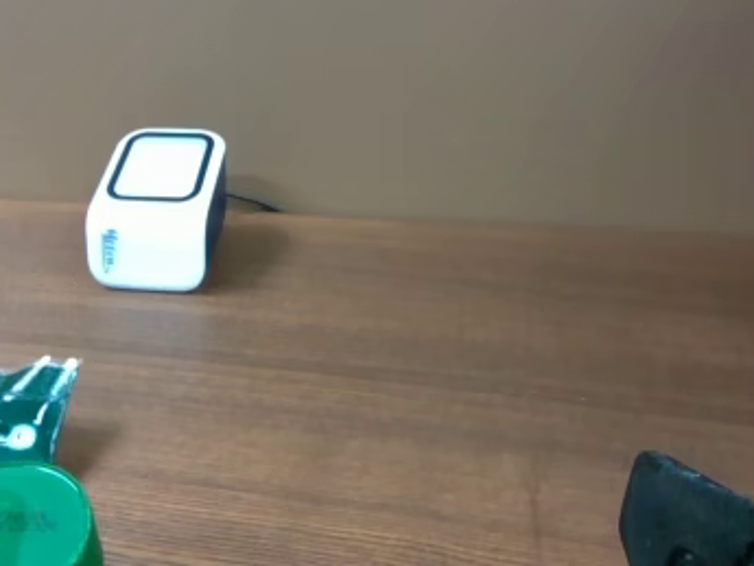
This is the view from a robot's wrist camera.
Euclidean distance to the jar at [18, 553] from fingertips (centimeters)	9.8
